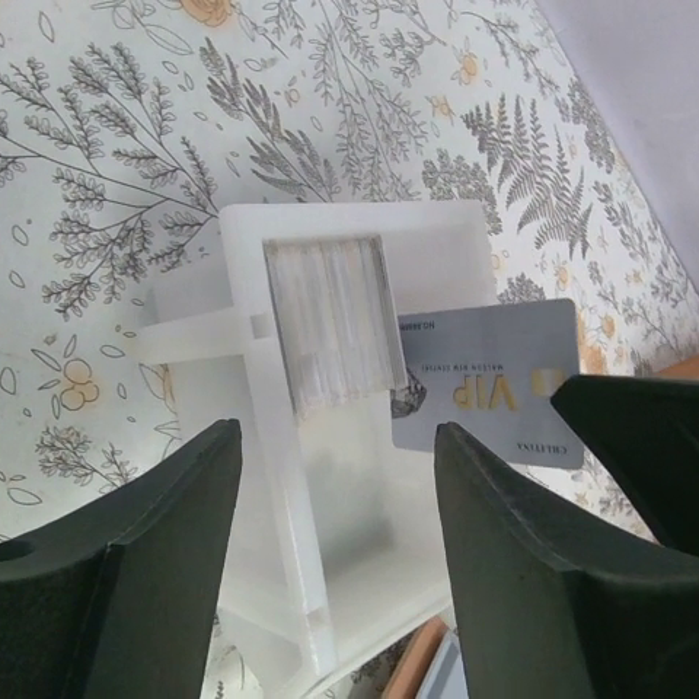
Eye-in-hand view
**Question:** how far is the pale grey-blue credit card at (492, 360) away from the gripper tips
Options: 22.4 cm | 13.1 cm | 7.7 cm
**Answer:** 7.7 cm

